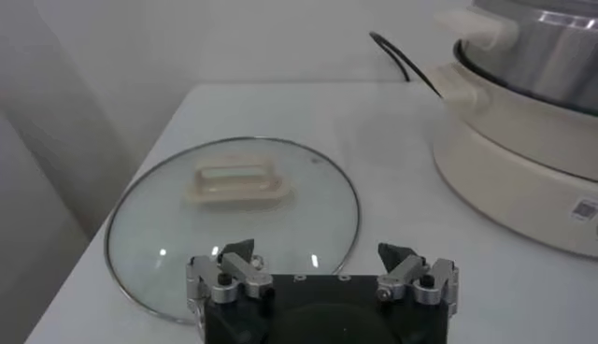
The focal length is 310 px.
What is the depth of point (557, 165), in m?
0.28
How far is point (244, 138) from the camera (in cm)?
46.6
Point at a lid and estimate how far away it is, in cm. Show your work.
Position in the image: (241, 189)
Endpoints: (107, 264), (348, 180)
Span in the image = √((348 - 107)² + (264 - 180)²) = 255 px
Real span ≈ 27.9 cm
Distance from the camera = focal length · real span / span in the image = 310 · 27.9 / 255 = 33.9 cm
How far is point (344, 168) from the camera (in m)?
0.42
